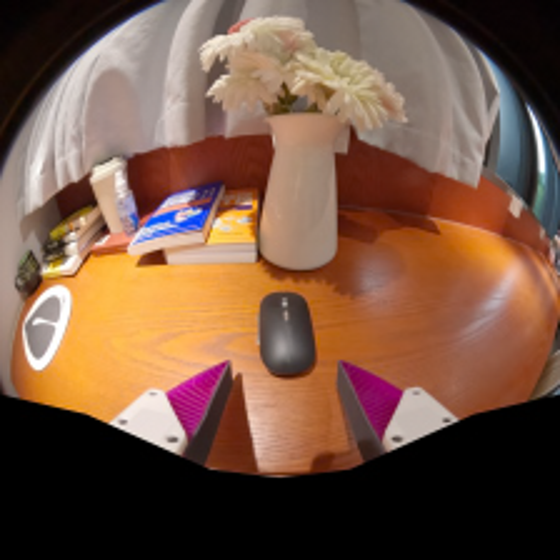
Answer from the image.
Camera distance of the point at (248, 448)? About 15.1 centimeters.
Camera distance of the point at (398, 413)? About 7.6 centimeters.
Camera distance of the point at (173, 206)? About 38.1 centimeters.
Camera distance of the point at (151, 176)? About 40.5 centimeters.
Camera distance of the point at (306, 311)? About 24.1 centimeters.
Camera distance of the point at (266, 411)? About 18.1 centimeters.
